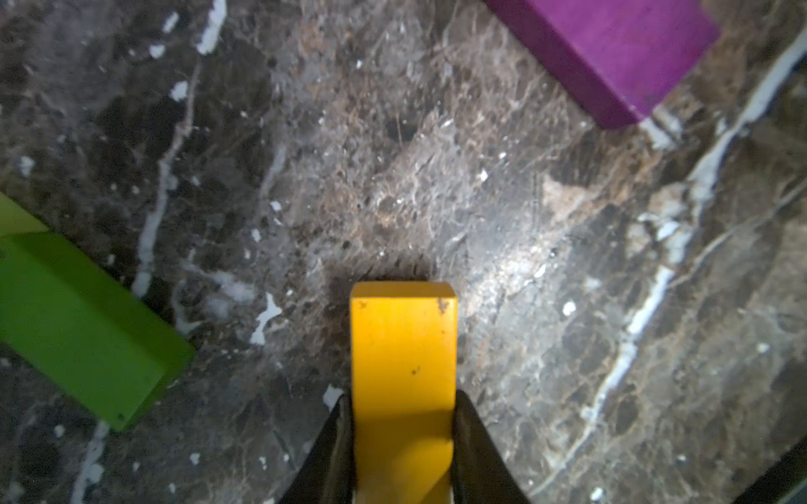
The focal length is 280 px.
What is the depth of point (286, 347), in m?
0.103
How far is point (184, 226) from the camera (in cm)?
9.8
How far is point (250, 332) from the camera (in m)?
0.103
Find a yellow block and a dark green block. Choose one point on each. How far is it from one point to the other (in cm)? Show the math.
Yellow block: at (402, 313), depth: about 7.6 cm
Dark green block: at (88, 334), depth: about 8.9 cm
Offset across the image: about 9.9 cm
Depth offset = 8.9 - 7.6 = 1.3 cm
Straight-line distance = sqrt(offset across the image^2 + depth offset^2) = sqrt(9.9^2 + 1.3^2) = 10.0 cm
